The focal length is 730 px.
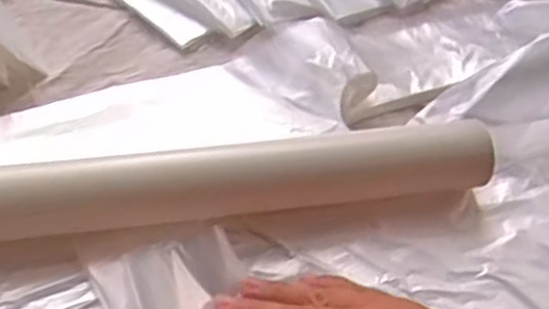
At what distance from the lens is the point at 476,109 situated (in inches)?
18.63

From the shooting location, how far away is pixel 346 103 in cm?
46.7

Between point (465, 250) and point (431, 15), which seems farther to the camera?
point (431, 15)

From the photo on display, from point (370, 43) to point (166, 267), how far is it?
0.221 metres

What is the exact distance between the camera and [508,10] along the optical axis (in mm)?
541

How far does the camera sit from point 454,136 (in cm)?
41.4

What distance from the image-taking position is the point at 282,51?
475 millimetres

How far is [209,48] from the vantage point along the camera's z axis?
503 mm

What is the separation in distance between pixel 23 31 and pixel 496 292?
345 mm

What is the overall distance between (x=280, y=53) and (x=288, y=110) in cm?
4.0

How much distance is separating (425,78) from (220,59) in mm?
137

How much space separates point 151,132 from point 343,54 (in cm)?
13.0

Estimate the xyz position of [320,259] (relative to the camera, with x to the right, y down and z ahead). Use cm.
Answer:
(2.5, 5.7, 39.8)

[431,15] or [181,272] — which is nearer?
[181,272]

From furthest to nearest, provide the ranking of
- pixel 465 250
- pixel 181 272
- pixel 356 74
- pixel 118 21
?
pixel 118 21
pixel 356 74
pixel 465 250
pixel 181 272

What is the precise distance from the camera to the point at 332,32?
0.479 metres

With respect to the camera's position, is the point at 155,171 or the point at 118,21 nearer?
the point at 155,171

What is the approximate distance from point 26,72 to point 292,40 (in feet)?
0.561

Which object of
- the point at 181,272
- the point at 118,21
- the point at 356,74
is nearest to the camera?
the point at 181,272

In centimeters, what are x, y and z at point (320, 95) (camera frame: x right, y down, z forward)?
(2.9, -3.7, 46.2)

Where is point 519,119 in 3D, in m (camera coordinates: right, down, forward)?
(0.158, -0.023, 0.482)

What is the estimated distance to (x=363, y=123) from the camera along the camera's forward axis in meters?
0.477

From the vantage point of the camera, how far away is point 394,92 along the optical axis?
1.571ft
